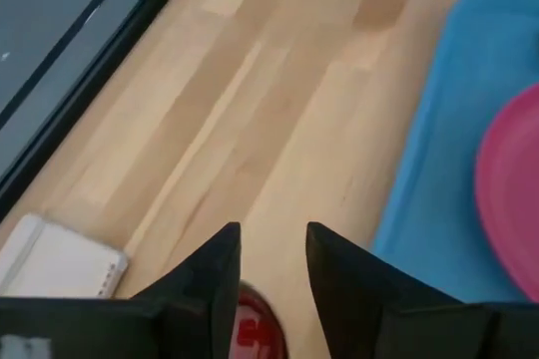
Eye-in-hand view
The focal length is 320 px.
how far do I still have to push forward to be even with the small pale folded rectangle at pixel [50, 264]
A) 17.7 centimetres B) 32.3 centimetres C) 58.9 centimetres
A
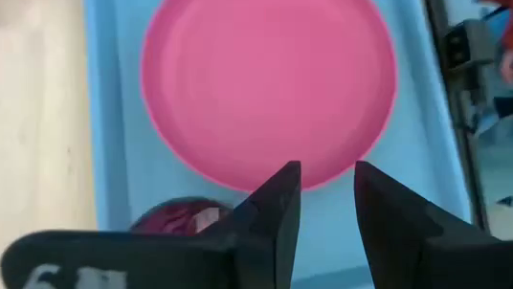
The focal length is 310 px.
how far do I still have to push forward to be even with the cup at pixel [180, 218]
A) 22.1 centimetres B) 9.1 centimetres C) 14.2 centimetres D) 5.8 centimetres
B
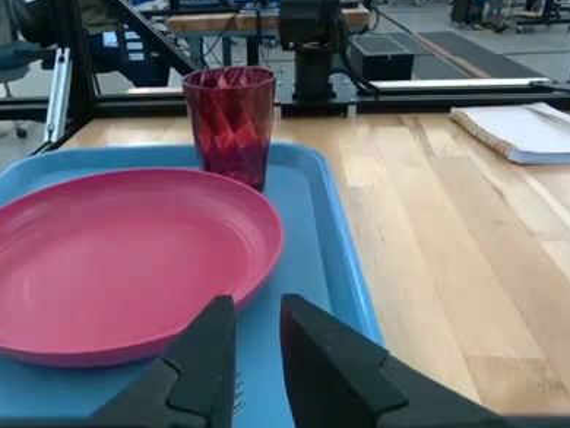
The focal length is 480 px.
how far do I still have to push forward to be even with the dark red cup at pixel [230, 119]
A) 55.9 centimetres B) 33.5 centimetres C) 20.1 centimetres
B
